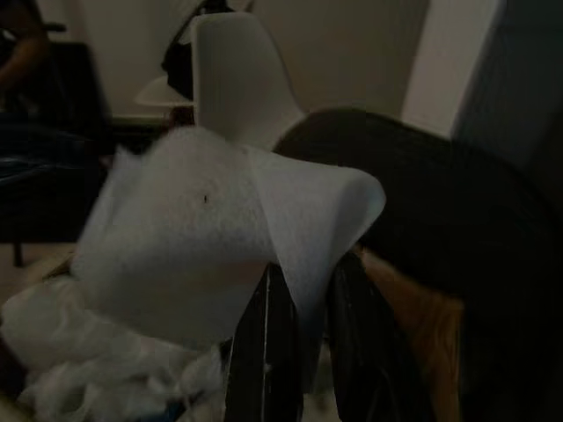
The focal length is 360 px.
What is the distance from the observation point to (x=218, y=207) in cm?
9.3

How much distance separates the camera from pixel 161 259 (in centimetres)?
9.6

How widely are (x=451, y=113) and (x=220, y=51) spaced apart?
707 mm

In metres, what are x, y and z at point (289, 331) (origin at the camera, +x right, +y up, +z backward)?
(0.002, -0.025, -0.072)

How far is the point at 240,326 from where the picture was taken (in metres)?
0.074

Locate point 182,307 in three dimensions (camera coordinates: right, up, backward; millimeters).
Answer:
(-32, -33, -116)

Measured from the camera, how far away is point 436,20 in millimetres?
460

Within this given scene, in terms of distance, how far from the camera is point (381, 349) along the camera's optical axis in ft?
0.225

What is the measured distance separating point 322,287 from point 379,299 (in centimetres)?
1.4

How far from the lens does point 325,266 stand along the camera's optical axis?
0.085 m

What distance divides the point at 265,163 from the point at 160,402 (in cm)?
29.1

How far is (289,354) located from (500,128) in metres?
0.488

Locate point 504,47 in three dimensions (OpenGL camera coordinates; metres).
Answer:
(0.244, 0.174, -0.390)

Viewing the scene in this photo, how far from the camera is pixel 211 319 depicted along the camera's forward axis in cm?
12.1

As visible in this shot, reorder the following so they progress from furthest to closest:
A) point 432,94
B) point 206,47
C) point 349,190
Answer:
1. point 206,47
2. point 432,94
3. point 349,190

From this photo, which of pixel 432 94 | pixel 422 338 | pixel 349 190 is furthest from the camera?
pixel 432 94

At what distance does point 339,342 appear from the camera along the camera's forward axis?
77mm

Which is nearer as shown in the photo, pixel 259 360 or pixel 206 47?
pixel 259 360

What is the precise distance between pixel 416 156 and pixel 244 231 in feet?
1.236

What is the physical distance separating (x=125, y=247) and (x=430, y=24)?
51.7 cm

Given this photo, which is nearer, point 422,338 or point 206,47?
point 422,338

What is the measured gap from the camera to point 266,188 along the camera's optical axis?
0.093m
